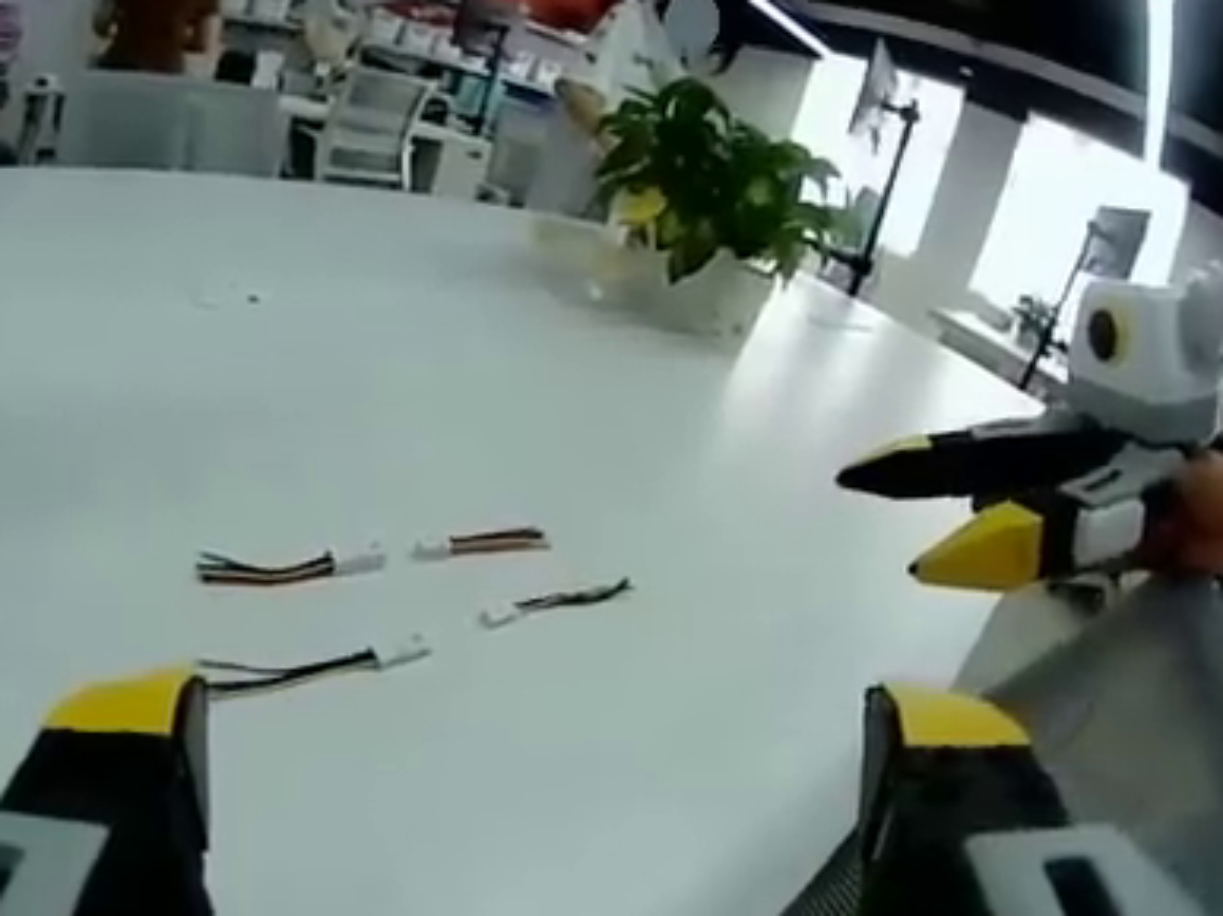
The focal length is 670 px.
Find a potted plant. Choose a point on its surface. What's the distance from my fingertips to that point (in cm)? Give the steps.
Where the fingertips would meet: pixel (538, 635), depth ~ 12.4 cm
Potted plant: pixel (704, 191), depth ~ 81.1 cm
Ahead = object depth - fingertip depth = 81.1 - 12.4 = 68.7 cm
Right of the fingertips ~ 19.7 cm
Down from the fingertips ~ -28.5 cm
Distance = sqrt(ahead**2 + right**2 + down**2) = sqrt(68.7**2 + 19.7**2 + (-28.5)**2) = 76.9 cm
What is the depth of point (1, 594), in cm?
20.8
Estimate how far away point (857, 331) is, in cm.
137.4
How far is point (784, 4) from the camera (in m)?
5.050
